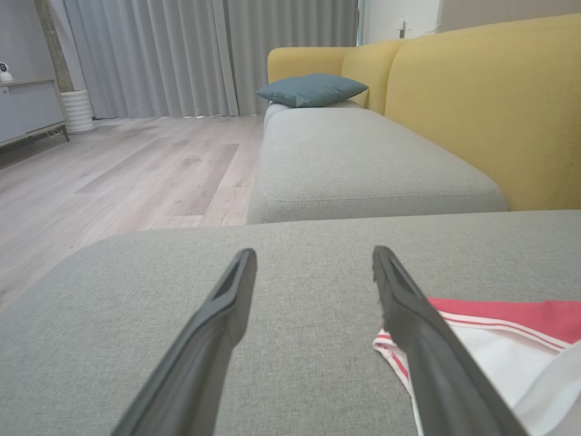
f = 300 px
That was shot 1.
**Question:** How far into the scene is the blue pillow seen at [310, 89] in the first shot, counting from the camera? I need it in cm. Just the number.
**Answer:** 159

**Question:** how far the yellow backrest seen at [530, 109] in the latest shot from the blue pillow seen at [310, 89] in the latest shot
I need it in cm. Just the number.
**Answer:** 117

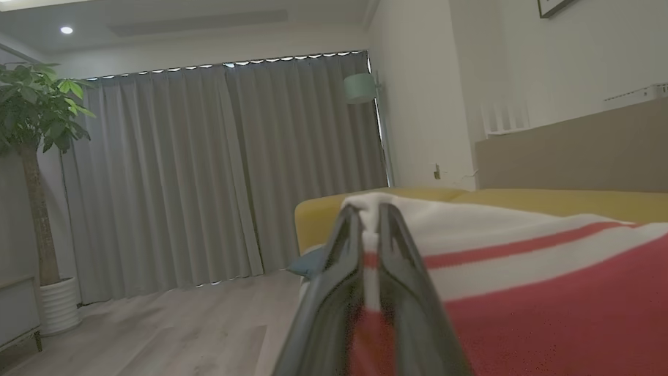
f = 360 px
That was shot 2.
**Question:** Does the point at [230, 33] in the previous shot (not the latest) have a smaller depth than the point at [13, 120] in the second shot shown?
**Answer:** Nope

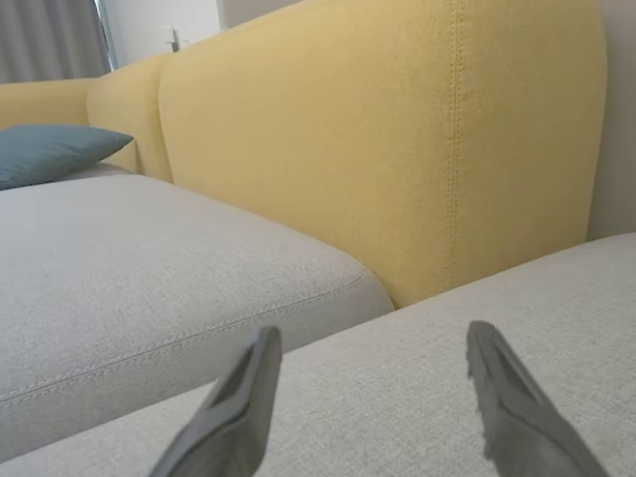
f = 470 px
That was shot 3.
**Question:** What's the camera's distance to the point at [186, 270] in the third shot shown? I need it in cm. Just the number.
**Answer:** 53

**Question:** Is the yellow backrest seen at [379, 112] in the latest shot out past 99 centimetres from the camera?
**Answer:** Nope

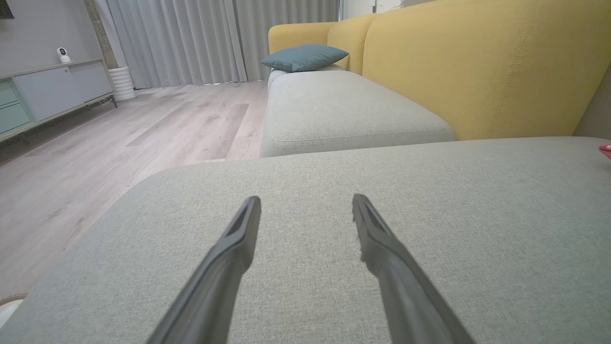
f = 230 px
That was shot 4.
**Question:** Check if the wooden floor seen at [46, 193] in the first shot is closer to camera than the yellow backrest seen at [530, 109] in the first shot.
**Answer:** Nope

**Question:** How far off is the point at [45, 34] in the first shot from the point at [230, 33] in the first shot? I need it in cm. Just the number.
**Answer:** 165

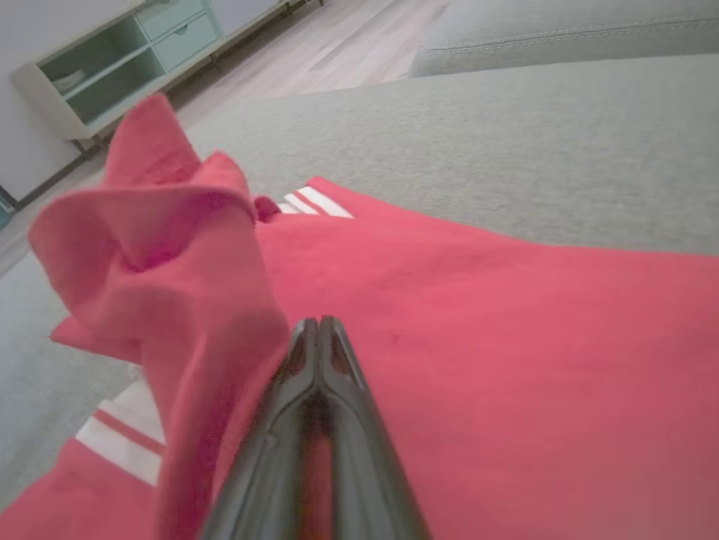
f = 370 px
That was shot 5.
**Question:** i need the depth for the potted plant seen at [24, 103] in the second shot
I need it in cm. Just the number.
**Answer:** 255

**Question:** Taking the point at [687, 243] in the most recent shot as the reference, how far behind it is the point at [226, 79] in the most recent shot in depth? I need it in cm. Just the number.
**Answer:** 201

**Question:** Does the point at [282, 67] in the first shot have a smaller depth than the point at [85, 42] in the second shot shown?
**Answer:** Yep

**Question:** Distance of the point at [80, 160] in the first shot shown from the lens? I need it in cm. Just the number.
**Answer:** 210

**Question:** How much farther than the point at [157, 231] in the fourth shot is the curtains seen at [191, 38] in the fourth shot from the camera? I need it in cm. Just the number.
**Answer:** 284

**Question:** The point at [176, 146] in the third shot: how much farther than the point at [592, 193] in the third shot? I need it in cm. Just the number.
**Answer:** 66

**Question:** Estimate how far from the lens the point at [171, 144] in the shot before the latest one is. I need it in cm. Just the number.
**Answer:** 153

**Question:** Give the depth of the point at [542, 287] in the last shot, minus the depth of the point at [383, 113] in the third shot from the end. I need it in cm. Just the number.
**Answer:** -46

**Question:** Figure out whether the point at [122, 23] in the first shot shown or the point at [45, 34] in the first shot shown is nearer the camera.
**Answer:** point at [45, 34] in the first shot shown

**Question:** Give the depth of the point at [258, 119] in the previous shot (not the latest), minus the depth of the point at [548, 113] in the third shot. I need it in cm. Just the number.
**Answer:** 133

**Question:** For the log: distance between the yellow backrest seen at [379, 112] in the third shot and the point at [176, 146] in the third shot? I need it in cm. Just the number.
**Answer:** 88

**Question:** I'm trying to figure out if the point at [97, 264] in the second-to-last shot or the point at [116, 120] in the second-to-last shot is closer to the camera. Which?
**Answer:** point at [97, 264] in the second-to-last shot

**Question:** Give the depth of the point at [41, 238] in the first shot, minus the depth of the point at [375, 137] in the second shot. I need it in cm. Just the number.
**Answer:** -255

